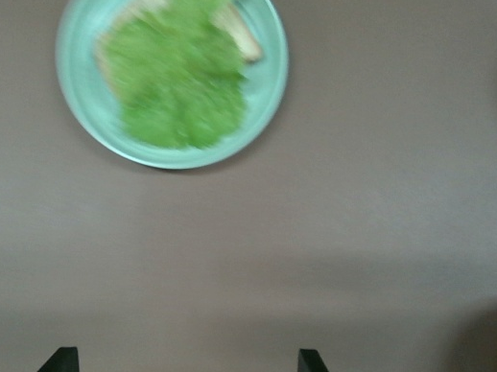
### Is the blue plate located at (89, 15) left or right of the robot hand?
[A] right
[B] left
B

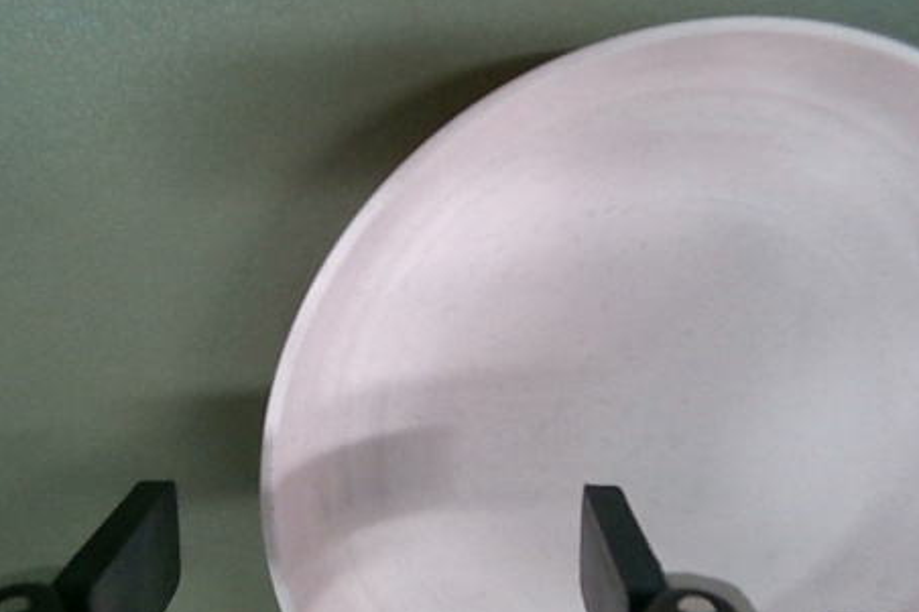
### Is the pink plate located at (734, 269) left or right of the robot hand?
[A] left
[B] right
B

